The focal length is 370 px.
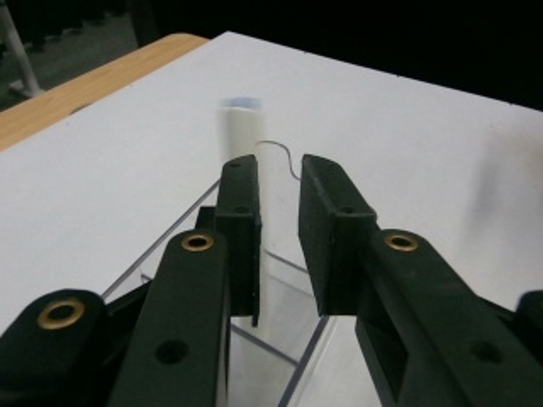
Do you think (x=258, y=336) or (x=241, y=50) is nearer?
(x=258, y=336)

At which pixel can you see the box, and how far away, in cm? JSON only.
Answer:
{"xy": [292, 338], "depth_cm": 21.4}

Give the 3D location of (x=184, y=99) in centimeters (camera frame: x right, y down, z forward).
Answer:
(-9.6, -11.4, 39.7)

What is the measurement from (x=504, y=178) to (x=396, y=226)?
0.12 meters

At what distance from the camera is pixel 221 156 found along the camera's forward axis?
0.33m

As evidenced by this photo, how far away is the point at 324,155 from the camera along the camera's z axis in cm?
34.0

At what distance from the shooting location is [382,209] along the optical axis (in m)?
0.29

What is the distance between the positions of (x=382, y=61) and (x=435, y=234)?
0.45 metres

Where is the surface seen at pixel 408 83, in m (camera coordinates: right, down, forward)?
(0.162, -0.143, 0.447)

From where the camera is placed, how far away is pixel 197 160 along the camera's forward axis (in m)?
0.33

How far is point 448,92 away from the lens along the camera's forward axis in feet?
1.43

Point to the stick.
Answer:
(241,131)

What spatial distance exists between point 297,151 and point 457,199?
0.457ft

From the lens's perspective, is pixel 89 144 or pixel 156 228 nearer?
pixel 156 228

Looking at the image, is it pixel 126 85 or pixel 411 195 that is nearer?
pixel 411 195

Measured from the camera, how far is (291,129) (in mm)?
367

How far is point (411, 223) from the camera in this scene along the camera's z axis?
0.938 feet

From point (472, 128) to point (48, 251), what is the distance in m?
0.40

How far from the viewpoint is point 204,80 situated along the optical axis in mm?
428
